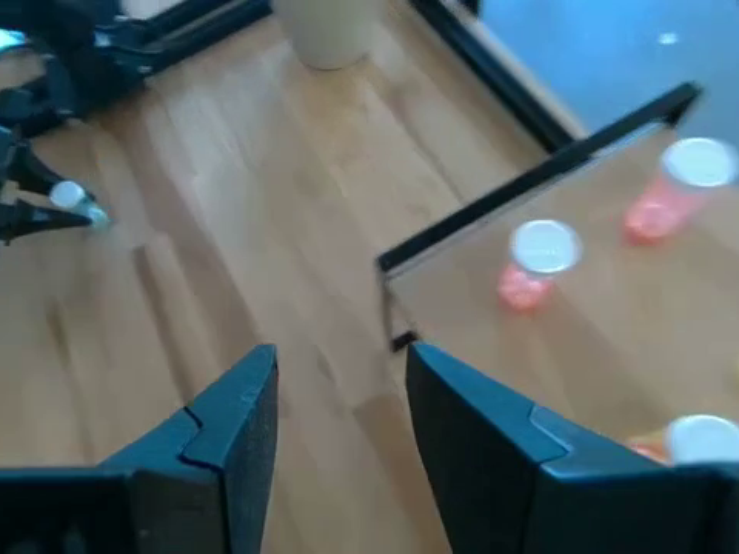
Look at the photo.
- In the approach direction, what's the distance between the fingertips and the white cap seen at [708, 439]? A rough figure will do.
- Around 0.05 m to go.
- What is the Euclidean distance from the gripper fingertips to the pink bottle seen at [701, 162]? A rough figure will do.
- About 0.21 m straight-line.
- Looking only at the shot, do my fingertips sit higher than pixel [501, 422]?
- Yes.
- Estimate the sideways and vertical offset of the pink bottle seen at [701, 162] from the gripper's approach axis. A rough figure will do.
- The alignment correction needed for the pink bottle seen at [701, 162] in the gripper frame is 0.17 m right and 0.03 m up.
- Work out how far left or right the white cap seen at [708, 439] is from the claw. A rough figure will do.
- My estimate is 0.14 m right.
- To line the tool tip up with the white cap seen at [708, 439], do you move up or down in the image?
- Head down to aim at the white cap seen at [708, 439].
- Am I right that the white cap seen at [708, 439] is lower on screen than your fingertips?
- Yes.
